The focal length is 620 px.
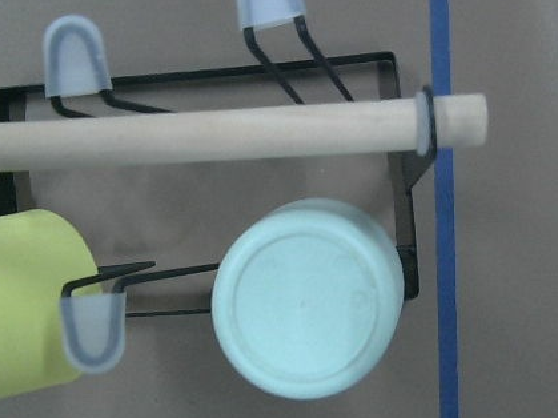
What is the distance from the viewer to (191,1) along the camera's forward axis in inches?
14.19

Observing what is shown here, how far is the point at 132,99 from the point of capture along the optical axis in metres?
0.36

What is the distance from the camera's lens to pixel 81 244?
0.852 feet

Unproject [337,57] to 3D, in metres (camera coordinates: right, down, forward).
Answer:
(0.033, -0.084, 0.343)

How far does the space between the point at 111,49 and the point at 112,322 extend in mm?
217

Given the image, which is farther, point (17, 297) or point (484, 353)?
point (484, 353)

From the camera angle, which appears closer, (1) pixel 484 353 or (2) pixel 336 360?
(2) pixel 336 360

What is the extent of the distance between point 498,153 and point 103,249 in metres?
0.23

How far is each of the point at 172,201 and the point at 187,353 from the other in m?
0.09

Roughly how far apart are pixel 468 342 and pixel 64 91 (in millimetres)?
242

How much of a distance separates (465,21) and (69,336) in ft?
0.85

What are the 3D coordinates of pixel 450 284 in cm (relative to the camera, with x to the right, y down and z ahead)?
(9.4, 4.1, 33.4)

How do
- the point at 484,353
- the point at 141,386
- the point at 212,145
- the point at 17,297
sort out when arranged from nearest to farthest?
the point at 212,145 → the point at 17,297 → the point at 484,353 → the point at 141,386

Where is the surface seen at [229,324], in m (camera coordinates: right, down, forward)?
(-0.015, 0.035, 0.189)

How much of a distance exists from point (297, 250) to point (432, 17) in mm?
207

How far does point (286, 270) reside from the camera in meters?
0.19

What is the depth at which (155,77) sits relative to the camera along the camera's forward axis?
358mm

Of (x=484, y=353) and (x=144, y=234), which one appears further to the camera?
(x=144, y=234)

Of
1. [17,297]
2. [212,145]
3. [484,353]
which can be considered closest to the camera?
[212,145]

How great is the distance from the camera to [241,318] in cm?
18.9

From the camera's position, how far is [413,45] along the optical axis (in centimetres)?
34.0

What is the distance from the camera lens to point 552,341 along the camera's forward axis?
0.33 meters

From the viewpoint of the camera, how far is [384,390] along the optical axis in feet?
1.11
